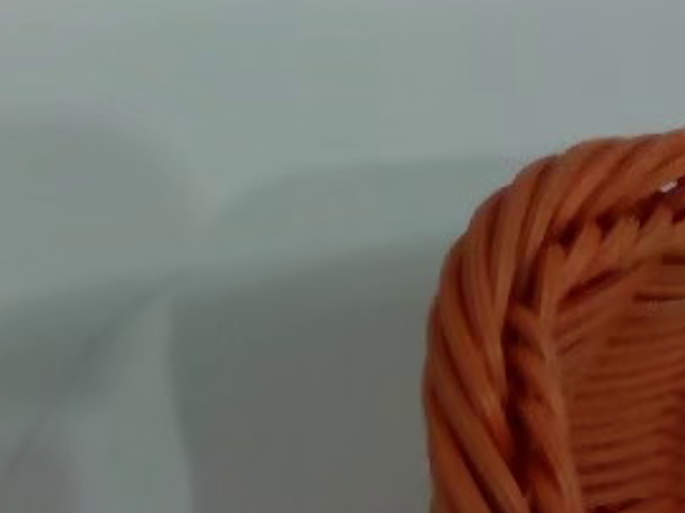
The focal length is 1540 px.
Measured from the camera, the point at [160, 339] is 33.8 centimetres away.
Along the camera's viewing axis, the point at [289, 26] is 37.0 centimetres out.
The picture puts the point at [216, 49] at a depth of 36.4 centimetres.
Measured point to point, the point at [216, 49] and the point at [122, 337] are 7.5 centimetres apart.
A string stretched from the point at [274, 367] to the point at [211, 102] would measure 6.5 centimetres.
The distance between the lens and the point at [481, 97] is 37.6 centimetres.
